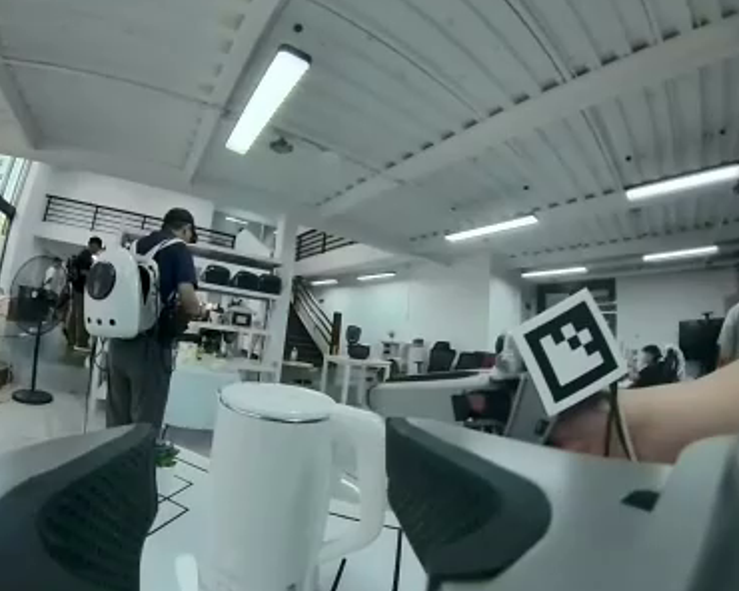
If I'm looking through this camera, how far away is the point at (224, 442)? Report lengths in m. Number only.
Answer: 0.26
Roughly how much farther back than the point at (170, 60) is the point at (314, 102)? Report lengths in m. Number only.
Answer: 0.67
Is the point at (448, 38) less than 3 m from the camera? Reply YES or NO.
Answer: YES
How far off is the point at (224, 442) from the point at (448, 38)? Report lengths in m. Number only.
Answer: 2.26
